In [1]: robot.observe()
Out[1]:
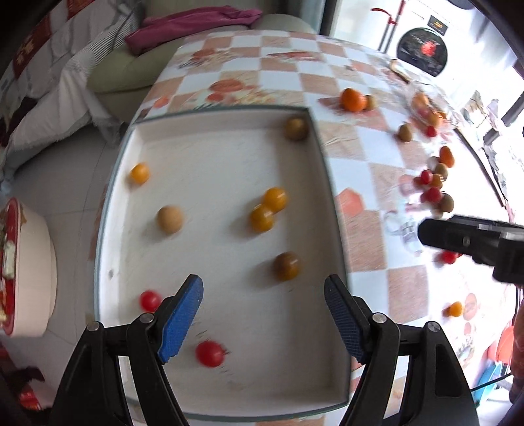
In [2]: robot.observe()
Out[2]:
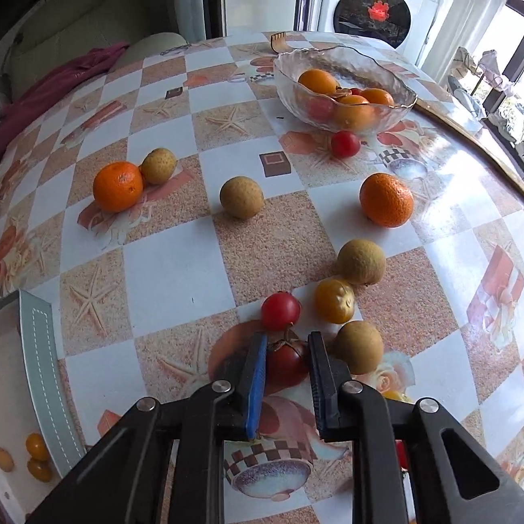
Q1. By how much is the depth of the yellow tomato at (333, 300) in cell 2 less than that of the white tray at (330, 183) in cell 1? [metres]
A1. 0.039

